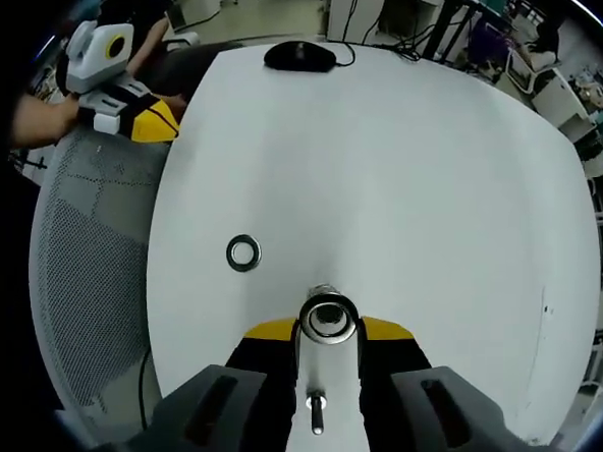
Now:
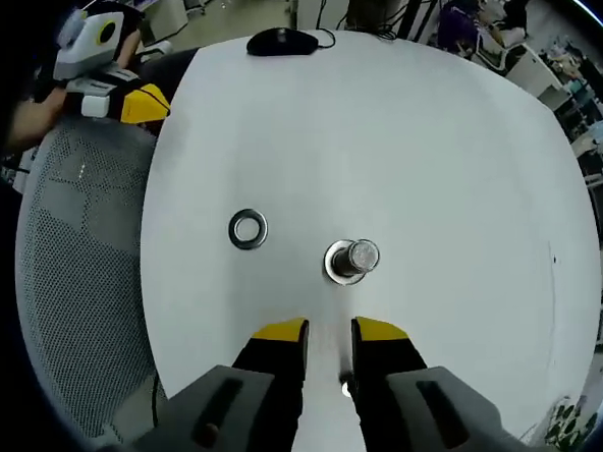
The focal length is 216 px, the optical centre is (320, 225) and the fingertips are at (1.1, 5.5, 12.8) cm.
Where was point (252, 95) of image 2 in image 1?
[263, 114]
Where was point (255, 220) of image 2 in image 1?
[250, 246]
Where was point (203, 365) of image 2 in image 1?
[199, 358]
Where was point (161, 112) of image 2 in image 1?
[170, 134]
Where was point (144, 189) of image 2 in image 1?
[155, 195]
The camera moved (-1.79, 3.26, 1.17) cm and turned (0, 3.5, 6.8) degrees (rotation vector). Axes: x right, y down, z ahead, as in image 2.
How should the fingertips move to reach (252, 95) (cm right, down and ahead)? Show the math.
In image 1: (263, 114)
Lens distortion: too large to triangulate
Depth ≈ 22.7 cm
Right of the camera ≈ -8.7 cm
Down from the camera ≈ -16.5 cm
Offset = (right, down, depth) - fingertips = (-8.7, -16.5, 22.7) - (1.1, 5.5, 12.8) = (-9.8, -22.0, 9.9) cm
Would the fingertips close on that exact spot? no
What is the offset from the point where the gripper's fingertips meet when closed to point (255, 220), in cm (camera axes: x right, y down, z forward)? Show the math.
In image 1: (250, 246)
Lens distortion: small
Corrected for the turn = (250, 246) rotated by (0, -3.5, -6.8) degrees = (238, 256)
Disparity in y = 256 - 220 = 36 px
Pixels from centre = 256 - 225 = 31 px
Depth = (focal length × move down - pixels from centre × move ahead) / disparity = (216 × 3.26 - 31 × 1.17) / 36 = (704.16 - 36.27) / 36 = 667.89 / 36 = 18.6 cm
Right of the camera ≈ -5.8 cm
Down from the camera ≈ -0.4 cm
Offset = (right, down, depth) - fingertips = (-5.8, -0.4, 18.6) - (1.1, 5.5, 12.8) = (-6.9, -5.9, 5.8) cm
Would the fingertips close on that exact spot? no
